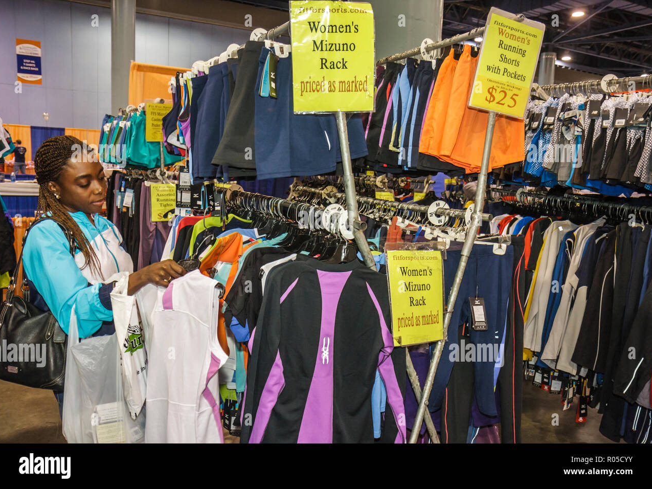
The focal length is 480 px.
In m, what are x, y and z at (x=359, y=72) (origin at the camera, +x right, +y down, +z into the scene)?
(0.12, -0.62, 1.72)

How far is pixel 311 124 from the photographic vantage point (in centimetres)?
206

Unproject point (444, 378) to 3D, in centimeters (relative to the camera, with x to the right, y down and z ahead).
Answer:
(51, 58, 207)

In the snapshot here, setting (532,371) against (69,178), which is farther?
(532,371)

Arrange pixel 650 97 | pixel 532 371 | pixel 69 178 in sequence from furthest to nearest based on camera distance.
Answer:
pixel 532 371, pixel 650 97, pixel 69 178

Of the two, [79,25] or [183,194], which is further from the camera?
[79,25]

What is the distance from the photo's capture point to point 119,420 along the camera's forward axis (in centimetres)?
196

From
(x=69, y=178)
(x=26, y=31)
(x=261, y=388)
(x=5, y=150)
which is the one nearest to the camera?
(x=261, y=388)

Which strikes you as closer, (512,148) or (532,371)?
(512,148)

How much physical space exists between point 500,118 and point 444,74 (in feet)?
1.21

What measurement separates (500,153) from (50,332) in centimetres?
224

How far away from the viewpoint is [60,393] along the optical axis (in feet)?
7.00

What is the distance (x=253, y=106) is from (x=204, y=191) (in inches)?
52.4

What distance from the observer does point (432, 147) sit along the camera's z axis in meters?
2.51

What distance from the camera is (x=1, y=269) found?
4206mm

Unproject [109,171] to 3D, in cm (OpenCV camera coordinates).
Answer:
(-303, -102, 672)

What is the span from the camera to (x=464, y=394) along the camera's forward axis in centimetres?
213

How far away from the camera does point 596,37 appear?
12910mm

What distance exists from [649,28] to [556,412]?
1236 cm

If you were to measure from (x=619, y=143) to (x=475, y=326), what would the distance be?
1899 millimetres

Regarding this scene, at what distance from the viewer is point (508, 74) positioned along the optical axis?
1.95 metres

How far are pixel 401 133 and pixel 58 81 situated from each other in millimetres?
10629
